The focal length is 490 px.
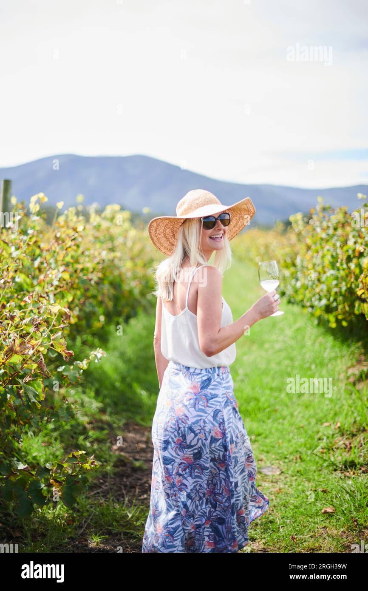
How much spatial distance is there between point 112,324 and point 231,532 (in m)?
4.75

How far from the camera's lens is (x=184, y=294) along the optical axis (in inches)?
89.8

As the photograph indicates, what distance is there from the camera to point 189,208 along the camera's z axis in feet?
7.96

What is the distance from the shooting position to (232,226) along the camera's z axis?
287cm

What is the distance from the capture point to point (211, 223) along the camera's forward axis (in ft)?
7.69

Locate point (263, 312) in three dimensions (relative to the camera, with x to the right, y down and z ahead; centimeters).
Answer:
(37, 8, 226)

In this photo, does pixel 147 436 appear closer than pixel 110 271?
Yes

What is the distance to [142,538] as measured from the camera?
3.02 meters

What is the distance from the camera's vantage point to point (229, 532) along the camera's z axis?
2363 mm

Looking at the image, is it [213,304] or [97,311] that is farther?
[97,311]

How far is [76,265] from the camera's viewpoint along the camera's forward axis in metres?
4.20

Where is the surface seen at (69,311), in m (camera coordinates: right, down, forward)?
(-0.71, 0.10, 3.01)

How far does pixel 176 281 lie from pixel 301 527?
1.83 meters

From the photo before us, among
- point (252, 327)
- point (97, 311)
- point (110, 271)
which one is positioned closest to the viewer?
point (97, 311)

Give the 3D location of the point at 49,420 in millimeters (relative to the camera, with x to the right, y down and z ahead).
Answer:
(-882, 821, 3188)

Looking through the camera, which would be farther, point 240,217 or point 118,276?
point 118,276

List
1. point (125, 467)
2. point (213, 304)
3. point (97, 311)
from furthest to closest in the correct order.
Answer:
point (97, 311) > point (125, 467) > point (213, 304)

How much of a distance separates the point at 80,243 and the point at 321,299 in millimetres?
2624

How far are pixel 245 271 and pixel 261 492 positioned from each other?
1295 centimetres

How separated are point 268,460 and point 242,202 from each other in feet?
7.53

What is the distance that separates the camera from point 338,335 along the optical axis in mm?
5324

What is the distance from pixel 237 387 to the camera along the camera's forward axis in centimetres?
534

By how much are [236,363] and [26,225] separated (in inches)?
134
